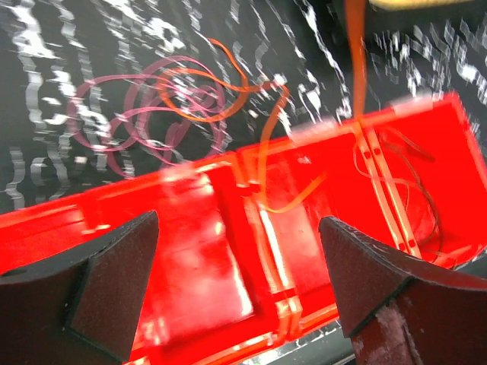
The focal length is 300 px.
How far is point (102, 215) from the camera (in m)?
0.218
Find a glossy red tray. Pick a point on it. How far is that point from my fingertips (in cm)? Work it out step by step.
Where the fingertips would meet: pixel (240, 223), depth ≈ 14.9 cm
Glossy red tray: pixel (239, 281), depth ≈ 30.4 cm
Forward = object depth − fingertip depth = 30.4 − 14.9 = 15.5 cm
Right of the fingertips ≈ -0.4 cm
Down from the fingertips ≈ 8.0 cm
Distance = √(forward² + right² + down²) = √(15.5² + (-0.4)² + 8.0²) = 17.4 cm
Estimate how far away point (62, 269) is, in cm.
7.6
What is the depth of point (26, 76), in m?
0.298
